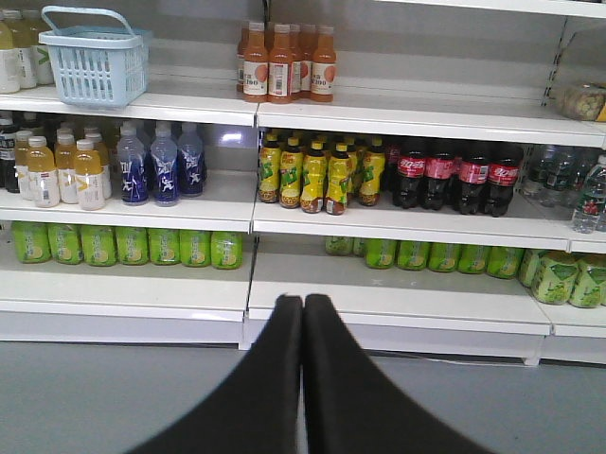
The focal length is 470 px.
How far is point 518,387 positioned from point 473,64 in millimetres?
963

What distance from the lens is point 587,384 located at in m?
1.40

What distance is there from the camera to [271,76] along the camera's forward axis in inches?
45.39

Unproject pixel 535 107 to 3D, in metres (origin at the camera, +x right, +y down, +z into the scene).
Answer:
(0.720, -0.323, 1.447)

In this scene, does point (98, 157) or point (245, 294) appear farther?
point (245, 294)

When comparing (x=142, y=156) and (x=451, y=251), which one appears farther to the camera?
(x=451, y=251)

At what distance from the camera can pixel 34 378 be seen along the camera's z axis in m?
1.27

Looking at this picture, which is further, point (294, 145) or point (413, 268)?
point (413, 268)

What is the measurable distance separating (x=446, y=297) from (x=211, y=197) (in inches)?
29.93

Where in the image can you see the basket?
(93, 66)

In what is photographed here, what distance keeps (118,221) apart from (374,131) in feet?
2.27

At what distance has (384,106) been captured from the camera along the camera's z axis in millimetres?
1268

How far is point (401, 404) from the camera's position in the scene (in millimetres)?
75

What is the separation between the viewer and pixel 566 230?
4.279 ft

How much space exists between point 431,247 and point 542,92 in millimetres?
584

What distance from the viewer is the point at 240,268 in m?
1.48

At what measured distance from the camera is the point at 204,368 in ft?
4.43

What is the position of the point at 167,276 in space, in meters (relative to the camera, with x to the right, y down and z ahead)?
(-0.401, 0.194, 1.414)
